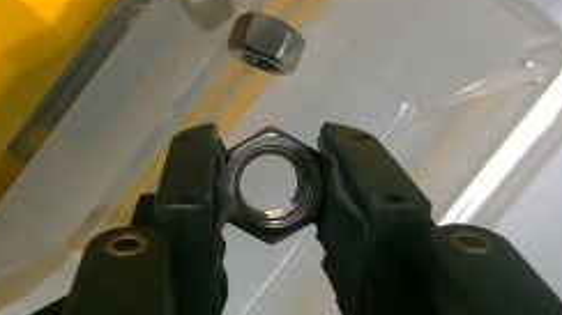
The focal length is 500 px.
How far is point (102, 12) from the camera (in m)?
0.090
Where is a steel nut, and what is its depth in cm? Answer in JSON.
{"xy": [266, 42], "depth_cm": 15.1}
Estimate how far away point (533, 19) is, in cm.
38.2
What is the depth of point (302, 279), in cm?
39.2
